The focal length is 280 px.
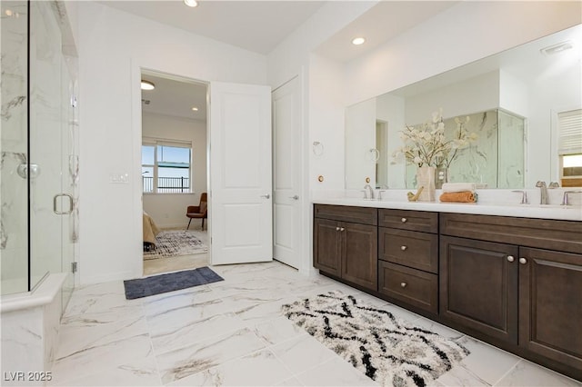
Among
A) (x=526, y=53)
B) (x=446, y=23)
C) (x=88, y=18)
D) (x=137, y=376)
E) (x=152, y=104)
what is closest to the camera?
(x=137, y=376)

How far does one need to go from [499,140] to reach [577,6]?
862mm

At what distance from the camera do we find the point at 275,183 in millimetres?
3684

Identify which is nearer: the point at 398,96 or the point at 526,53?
the point at 526,53

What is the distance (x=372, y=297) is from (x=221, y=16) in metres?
3.22

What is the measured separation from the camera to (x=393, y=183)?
2.82 metres

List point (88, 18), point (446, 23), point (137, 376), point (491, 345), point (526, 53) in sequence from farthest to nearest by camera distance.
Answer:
point (88, 18) → point (446, 23) → point (526, 53) → point (491, 345) → point (137, 376)

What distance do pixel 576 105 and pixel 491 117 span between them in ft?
1.57

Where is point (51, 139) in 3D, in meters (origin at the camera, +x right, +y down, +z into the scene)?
(-1.66, -0.37, 1.92)

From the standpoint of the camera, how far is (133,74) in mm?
2969

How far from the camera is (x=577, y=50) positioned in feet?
5.64

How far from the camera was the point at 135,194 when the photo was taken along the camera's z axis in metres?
2.98

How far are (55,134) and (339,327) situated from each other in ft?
8.01

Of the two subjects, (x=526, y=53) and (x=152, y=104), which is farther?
(x=152, y=104)

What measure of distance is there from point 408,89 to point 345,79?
0.91 m

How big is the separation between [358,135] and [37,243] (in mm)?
2878

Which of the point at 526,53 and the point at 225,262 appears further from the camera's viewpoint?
the point at 225,262

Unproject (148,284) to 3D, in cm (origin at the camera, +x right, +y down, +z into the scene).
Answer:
(-139, 90, 272)

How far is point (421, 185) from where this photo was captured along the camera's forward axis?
7.96 feet

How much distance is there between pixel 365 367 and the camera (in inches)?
56.5

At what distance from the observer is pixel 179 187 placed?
6977 mm

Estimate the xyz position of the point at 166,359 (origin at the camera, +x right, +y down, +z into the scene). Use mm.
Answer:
(-677, 905, 1515)

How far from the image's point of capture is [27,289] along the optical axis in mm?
1280
